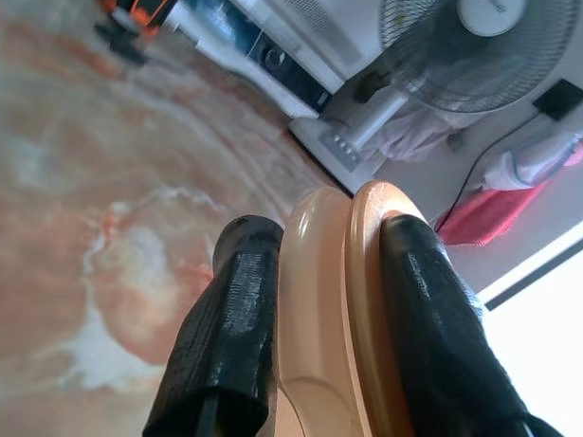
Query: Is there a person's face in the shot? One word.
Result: No
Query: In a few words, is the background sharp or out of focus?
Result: Out of focus, noticeably blurry
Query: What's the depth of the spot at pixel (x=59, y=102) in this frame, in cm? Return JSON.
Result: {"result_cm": 29.3}
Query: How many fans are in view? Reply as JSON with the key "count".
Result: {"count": 1}
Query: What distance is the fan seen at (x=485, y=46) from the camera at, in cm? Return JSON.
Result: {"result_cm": 74.4}
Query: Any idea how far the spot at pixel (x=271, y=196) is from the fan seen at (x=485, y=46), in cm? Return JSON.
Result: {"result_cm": 58.7}
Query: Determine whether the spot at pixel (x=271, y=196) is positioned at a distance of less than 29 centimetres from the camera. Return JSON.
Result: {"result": false}
